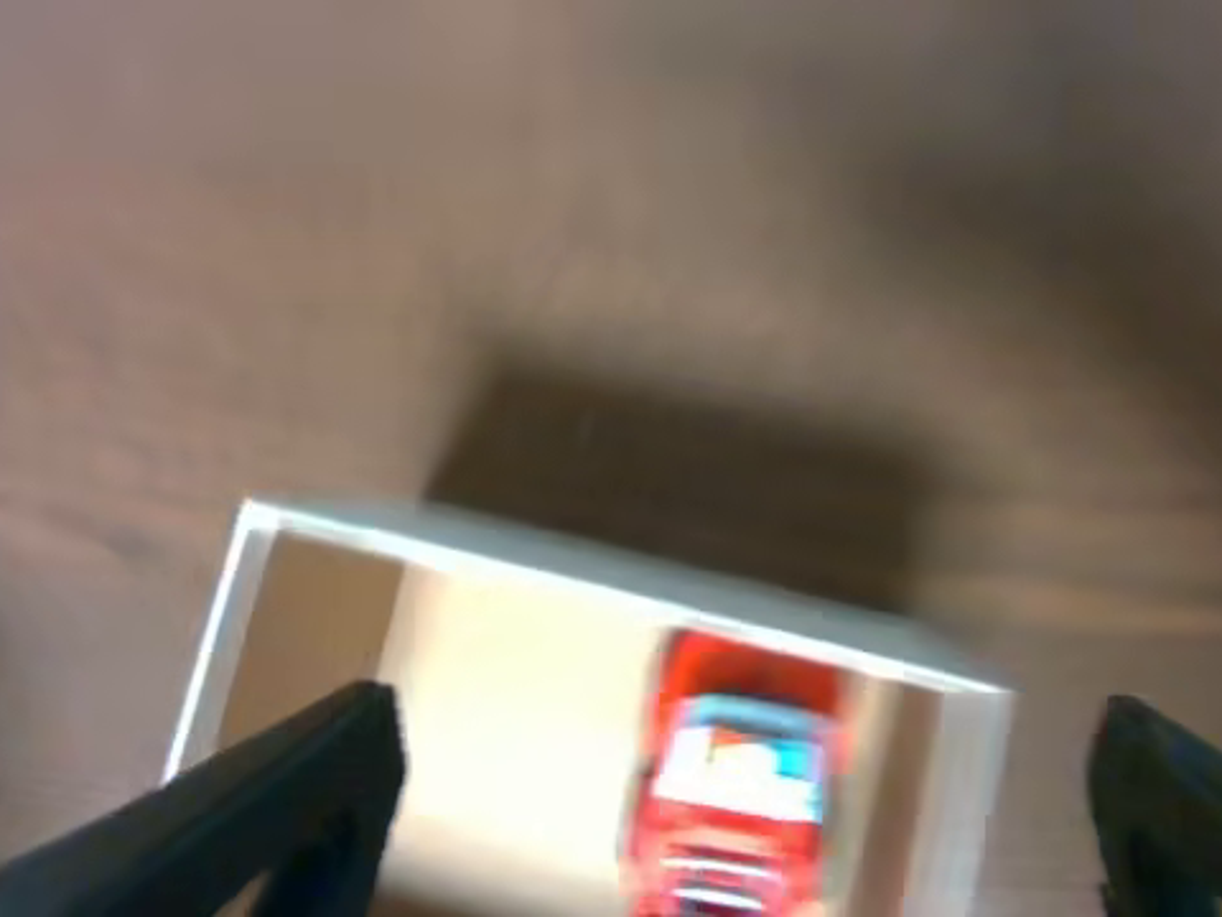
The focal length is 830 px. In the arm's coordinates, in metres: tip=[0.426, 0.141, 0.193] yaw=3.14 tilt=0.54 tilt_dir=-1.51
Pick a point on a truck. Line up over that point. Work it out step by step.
Truck: at (739, 813)
Going straight down, the gripper lands at: (750, 647)
Offset right in the picture ~ -0.003 m
Offset up in the picture ~ -0.049 m
Picture right, in the arm's axes = (cos(yaw), sin(yaw)) = (cos(3.14), sin(3.14)) = (-1.000, 0.002)
Picture up, in the arm's axes = (-sin(yaw), cos(yaw)) = (-0.002, -1.000)
Move = offset right * picture right + offset up * picture up = -0.003 * (-1.000, 0.002) + (-0.049) * (-0.002, -1.000) = (0.003, 0.049) m
New position = tip + move = (0.426, 0.141) + (0.003, 0.049) = (0.429, 0.190) m
Length of the move = sqrt(0.003**2 + 0.049**2) = 0.049 m
Lined up to begin with (within 0.02 m)? 0.049 >= 0.02, so no
